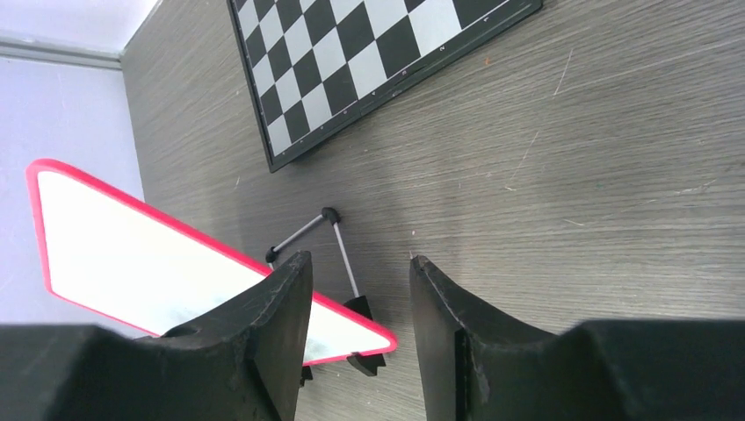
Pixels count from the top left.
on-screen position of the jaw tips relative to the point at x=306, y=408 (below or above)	above
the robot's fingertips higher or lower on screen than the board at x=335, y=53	lower
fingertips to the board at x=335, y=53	25 cm
